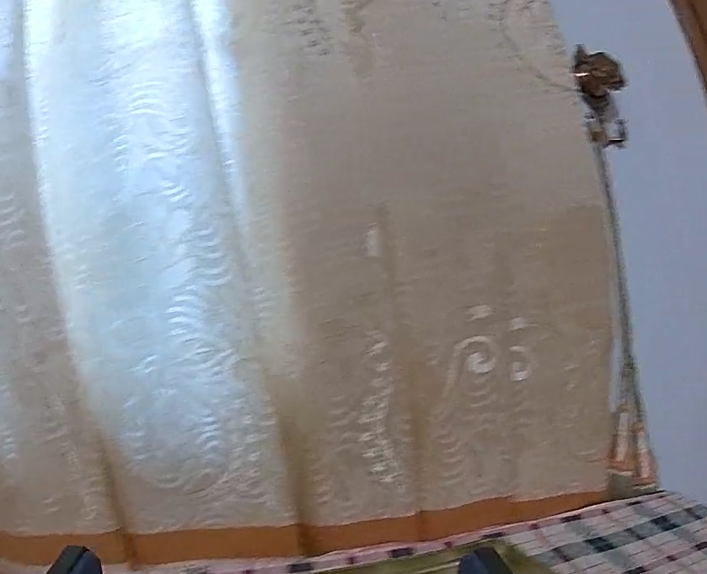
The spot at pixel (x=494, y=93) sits 417 mm from the camera.
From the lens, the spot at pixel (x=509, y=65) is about 420 mm away.
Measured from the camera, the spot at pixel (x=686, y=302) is 549 mm away.
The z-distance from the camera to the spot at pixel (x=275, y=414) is 388 mm.
